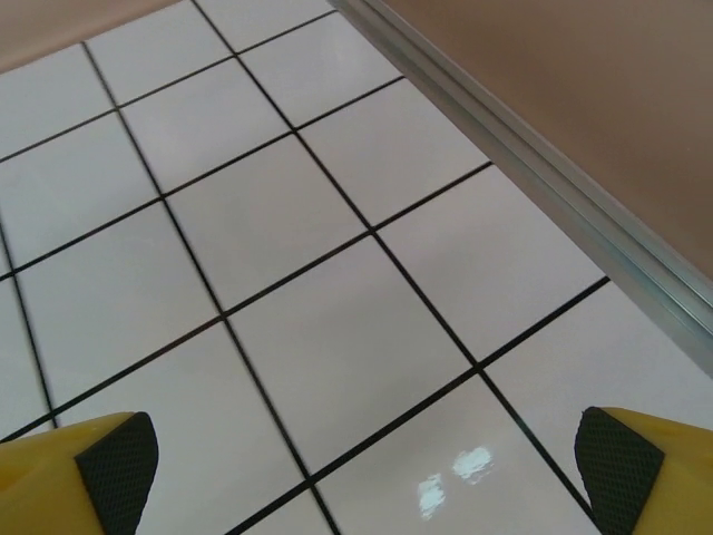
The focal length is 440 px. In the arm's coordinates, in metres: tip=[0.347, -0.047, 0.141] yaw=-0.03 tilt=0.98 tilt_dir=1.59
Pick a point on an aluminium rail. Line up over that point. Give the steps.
Aluminium rail: pixel (557, 190)
Spot straight below the gripper: (386, 482)
Error right in the image: about 0.114 m
Error up in the image: about 0.161 m
Image right, in the arm's axes = (cos(yaw), sin(yaw)) = (cos(-0.03), sin(-0.03)) = (1.000, -0.030)
Image up, in the arm's axes = (-sin(yaw), cos(yaw)) = (0.030, 1.000)
Move = error right * image right + error up * image up = 0.114 * (1.000, -0.030) + 0.161 * (0.030, 1.000) = (0.119, 0.158) m
Goal = tip + move = (0.347, -0.047) + (0.119, 0.158) = (0.466, 0.111) m
Distance to move = sqrt(0.119^2 + 0.158^2) = 0.198 m
Lined up already (within 0.02 m)? 0.198 >= 0.02, so no
